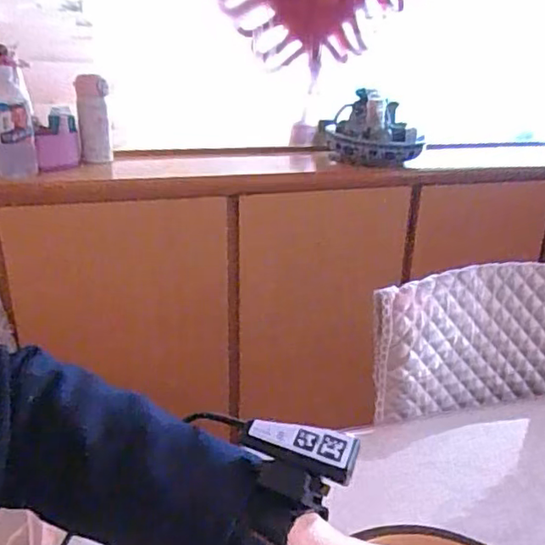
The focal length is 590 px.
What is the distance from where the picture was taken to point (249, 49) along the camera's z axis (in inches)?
57.82

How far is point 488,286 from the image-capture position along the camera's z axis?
777mm

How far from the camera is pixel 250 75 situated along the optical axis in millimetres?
1501

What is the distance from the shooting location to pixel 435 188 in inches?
57.39

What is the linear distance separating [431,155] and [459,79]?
235mm

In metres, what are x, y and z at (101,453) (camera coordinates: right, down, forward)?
(-0.100, 0.108, 0.359)

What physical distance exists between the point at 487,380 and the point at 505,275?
0.494 ft

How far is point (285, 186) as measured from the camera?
132.4 centimetres

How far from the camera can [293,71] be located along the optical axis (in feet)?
4.951

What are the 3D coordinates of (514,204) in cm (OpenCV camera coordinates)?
(63.3, -17.7, 148.0)

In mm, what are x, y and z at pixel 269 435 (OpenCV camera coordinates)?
(0, 99, 356)

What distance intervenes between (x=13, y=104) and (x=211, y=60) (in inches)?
19.76

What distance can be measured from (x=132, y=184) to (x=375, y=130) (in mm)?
560

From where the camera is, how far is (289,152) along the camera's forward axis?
5.149 feet

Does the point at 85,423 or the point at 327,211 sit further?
the point at 327,211

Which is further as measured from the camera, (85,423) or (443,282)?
(443,282)

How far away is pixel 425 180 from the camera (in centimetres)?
144.8

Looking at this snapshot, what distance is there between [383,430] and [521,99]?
56.39 inches

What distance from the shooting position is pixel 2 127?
44.29 inches

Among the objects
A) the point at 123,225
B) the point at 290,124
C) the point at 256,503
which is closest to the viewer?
the point at 256,503

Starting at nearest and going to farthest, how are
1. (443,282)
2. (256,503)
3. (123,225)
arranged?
1. (256,503)
2. (443,282)
3. (123,225)

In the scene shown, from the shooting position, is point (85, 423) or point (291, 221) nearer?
point (85, 423)

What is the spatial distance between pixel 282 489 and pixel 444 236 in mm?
1289
